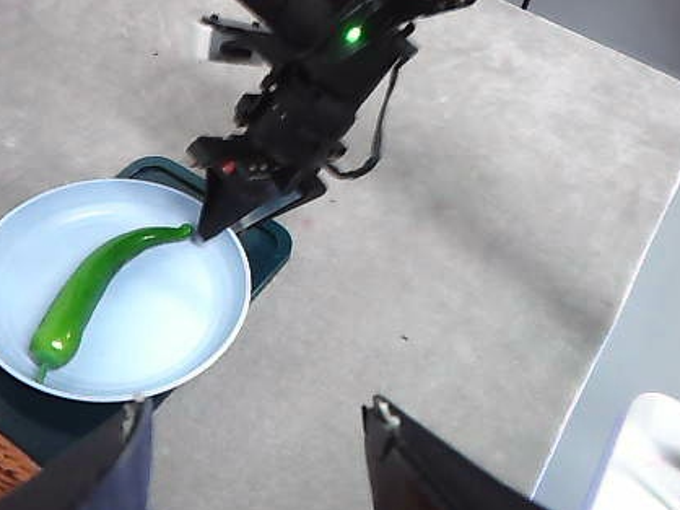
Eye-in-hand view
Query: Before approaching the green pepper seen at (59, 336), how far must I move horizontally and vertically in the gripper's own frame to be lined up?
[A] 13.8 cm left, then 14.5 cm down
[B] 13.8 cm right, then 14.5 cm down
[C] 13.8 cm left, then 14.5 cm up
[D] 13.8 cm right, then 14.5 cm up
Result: A
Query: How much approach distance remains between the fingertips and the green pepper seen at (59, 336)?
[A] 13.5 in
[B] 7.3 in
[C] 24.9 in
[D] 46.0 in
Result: A
